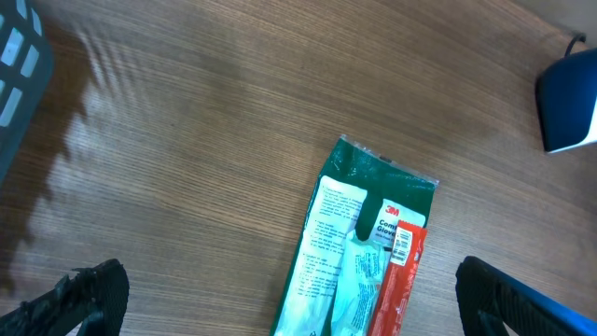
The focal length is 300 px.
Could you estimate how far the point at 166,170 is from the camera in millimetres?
273

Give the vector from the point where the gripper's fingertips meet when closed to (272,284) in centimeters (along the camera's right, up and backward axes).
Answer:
(-2.5, -7.8, -19.8)

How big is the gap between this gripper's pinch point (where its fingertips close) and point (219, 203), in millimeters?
203

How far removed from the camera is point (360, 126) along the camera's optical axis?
0.329 metres

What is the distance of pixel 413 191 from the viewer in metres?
0.334

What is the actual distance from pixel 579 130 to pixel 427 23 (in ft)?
0.728

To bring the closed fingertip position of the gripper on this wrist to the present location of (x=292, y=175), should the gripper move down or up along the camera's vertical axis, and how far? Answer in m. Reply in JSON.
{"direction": "up", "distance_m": 0.027}

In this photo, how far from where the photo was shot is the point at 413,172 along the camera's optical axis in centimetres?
34.4

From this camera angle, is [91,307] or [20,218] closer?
[91,307]

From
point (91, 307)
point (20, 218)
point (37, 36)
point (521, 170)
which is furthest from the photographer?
point (521, 170)

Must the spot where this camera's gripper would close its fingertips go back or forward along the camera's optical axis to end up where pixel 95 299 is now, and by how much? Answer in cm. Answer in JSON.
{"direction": "back", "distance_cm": 2.1}

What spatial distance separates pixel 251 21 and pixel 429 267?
1.078ft

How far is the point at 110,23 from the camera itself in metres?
0.267

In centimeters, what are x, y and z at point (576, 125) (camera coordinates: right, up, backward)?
(33.3, 5.2, -36.1)

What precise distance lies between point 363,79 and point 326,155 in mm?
95

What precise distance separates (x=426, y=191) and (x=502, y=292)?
28.4 centimetres

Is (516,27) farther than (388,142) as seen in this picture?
Yes

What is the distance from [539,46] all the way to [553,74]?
0.062 metres

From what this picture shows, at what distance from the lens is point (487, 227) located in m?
0.369

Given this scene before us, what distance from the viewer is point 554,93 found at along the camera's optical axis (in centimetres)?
37.9

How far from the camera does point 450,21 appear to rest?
37.2 cm

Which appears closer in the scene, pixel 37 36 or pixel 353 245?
pixel 37 36

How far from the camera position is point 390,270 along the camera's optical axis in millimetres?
305

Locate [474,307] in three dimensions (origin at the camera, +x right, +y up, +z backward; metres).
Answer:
(0.048, -0.038, -0.082)

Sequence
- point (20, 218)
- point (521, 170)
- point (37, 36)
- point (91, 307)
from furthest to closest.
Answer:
point (521, 170) → point (20, 218) → point (37, 36) → point (91, 307)

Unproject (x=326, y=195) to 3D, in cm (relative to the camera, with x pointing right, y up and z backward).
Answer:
(2.7, -2.6, -30.3)

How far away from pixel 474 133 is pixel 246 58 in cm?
28.6
